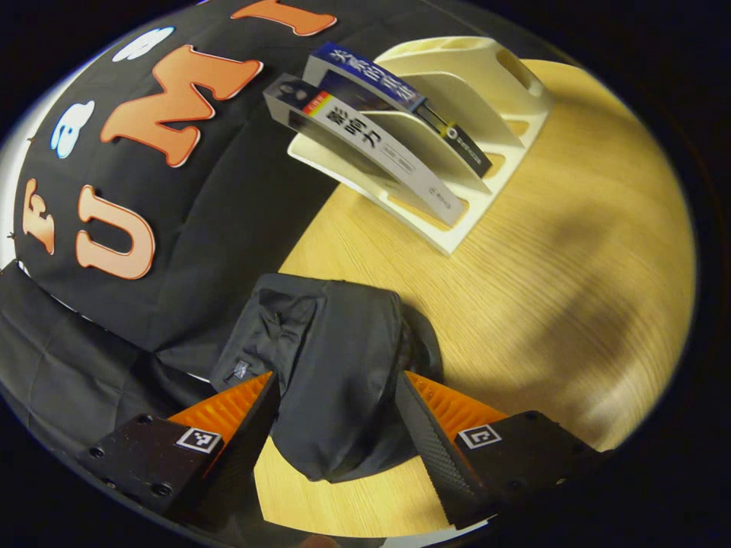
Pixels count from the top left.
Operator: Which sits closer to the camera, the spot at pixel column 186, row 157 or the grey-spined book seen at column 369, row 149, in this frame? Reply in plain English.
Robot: Of the spot at pixel column 186, row 157 and the grey-spined book seen at column 369, row 149, the camera is closer to the grey-spined book seen at column 369, row 149.
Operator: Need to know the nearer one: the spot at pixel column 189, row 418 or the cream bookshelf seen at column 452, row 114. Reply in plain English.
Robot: Of the two, the spot at pixel column 189, row 418 and the cream bookshelf seen at column 452, row 114, the one nearest the camera is the spot at pixel column 189, row 418.
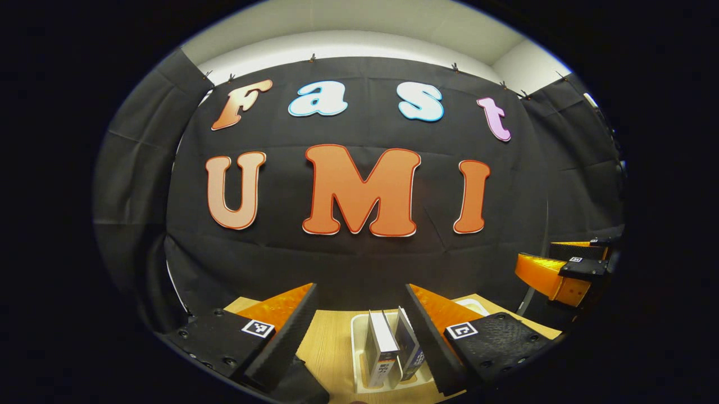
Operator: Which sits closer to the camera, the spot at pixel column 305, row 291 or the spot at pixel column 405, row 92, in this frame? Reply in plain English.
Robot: Of the spot at pixel column 305, row 291 and the spot at pixel column 405, row 92, the camera is closer to the spot at pixel column 305, row 291.
